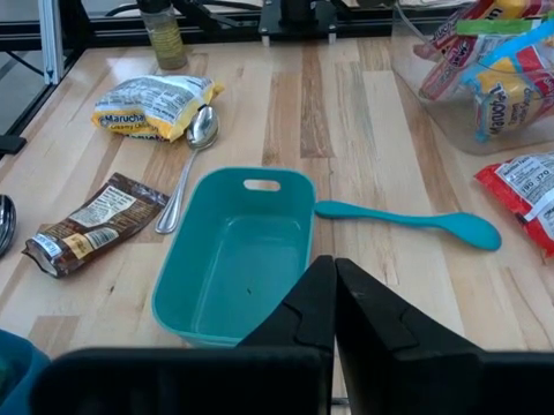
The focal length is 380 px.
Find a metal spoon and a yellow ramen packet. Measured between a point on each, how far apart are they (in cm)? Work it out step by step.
Metal spoon: pixel (201, 134), depth ~ 44.0 cm
Yellow ramen packet: pixel (150, 107), depth ~ 43.3 cm
Gap across the image ~ 6.4 cm
Depth gap = 44.0 - 43.3 = 0.7 cm
Straight-line distance = sqrt(gap across the image**2 + depth gap**2) = sqrt(6.4**2 + 0.7**2) = 6.4 cm
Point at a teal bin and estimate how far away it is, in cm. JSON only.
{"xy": [239, 253], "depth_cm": 34.4}
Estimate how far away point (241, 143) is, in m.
0.452
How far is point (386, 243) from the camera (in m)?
0.350
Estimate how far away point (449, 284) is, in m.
0.319
